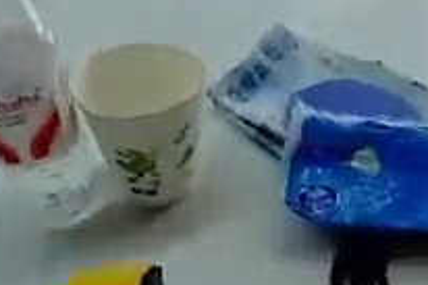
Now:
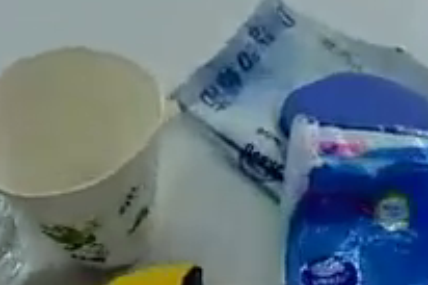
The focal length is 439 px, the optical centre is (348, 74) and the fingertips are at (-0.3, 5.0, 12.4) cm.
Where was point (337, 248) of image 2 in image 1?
[325, 182]
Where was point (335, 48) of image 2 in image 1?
[330, 65]
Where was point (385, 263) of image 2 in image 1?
[361, 192]
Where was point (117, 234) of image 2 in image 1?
[170, 166]
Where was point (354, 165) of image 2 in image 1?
[336, 123]
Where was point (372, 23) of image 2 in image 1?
[361, 48]
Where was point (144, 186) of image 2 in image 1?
[193, 127]
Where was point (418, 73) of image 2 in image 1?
[393, 79]
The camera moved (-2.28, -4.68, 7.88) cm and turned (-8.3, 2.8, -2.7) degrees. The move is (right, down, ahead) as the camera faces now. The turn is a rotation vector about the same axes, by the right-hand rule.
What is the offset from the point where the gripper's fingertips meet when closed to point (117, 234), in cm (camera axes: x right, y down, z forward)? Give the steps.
Same point in image 1: (170, 166)
Lens distortion: too large to triangulate
Estimated depth ≈ 13.9 cm
Right of the camera ≈ -8.6 cm
Down from the camera ≈ 5.9 cm
From the fingertips = (right, down, depth) − fingertips = (-8.6, 5.9, 13.9) − (-0.3, 5.0, 12.4) = (-8.3, 0.9, 1.5) cm
Between the fingers? no
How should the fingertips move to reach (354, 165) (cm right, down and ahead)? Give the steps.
Same point in image 1: (336, 123)
Lens distortion: small
With the camera's turn undone = (336, 123) rotated by (8.3, -2.8, 2.7) degrees = (314, 58)
Disparity in y = 58 − 165 = -107 px
Pixels from centre = 58 − 74 = -16 px
Depth = (focal length × move down − pixels from centre × move ahead) / disparity = (439 × (-4.68) − (-16) × 7.88) / (-107) = (-2054.52 − (-126.08)) / (-107) = -1928.44 / (-107) = 18.0 cm
Right of the camera = (x − centre x) × depth / focal length = (354 − 348) × 18.0 / 439 = 0.2 cm
Down from the camera = (y − centre y) × depth / focal length = (165 − 74) × 18.0 / 439 = 3.7 cm
From the fingertips = (right, down, depth) − fingertips = (0.2, 3.7, 18.0) − (-0.3, 5.0, 12.4) = (0.5, -1.3, 5.6) cm
Between the fingers? no
